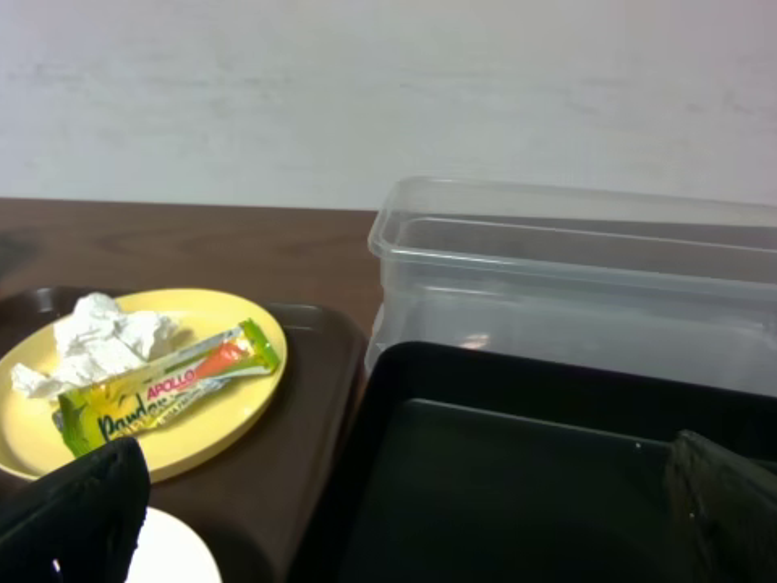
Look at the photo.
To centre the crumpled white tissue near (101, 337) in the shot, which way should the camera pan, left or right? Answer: left
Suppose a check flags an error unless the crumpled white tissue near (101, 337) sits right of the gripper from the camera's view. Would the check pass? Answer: no
